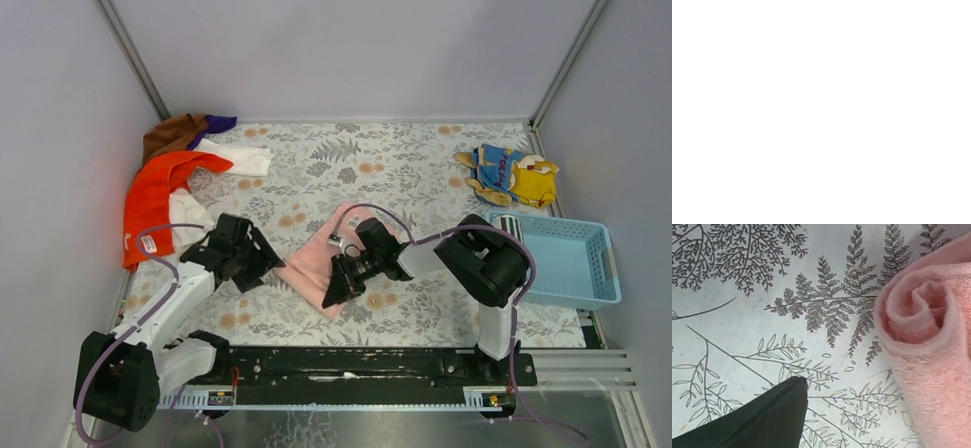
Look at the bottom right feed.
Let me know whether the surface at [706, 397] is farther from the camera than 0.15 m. Yes.
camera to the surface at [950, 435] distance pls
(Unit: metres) Looks like 0.205 m.
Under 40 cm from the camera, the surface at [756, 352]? Yes.
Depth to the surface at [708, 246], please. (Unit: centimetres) I'd estimate 16.4 cm.
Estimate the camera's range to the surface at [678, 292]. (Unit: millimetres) I'd say 170 mm.
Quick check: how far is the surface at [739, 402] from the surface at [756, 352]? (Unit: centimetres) Best guess: 2.9 cm.
